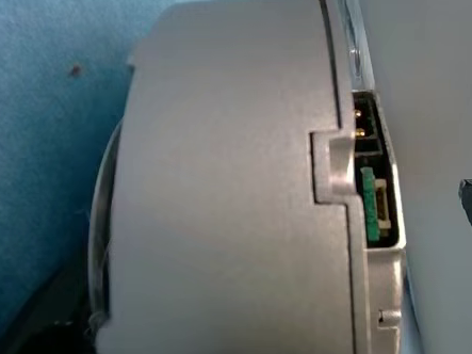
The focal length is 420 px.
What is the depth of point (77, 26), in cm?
8.8
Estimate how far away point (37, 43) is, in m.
0.079
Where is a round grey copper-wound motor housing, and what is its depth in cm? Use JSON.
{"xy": [248, 289], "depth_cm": 5.6}
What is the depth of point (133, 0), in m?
0.106
